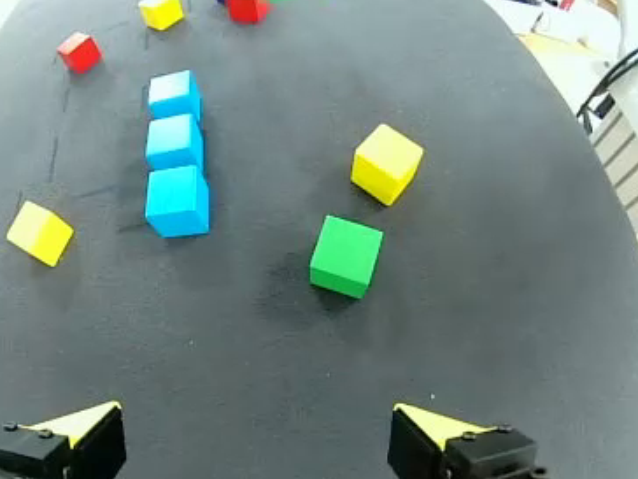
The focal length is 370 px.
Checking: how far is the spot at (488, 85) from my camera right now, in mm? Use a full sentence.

From the lens, the spot at (488, 85) is about 279 millimetres away.

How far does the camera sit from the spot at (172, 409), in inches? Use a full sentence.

The spot at (172, 409) is at a depth of 6.8 inches.

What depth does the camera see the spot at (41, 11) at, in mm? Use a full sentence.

From the lens, the spot at (41, 11) is about 370 millimetres away.

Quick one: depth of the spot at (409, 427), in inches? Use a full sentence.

Along the camera's viewing axis, the spot at (409, 427) is 3.5 inches out.

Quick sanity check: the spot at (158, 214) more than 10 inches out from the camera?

No.

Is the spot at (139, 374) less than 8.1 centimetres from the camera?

No.

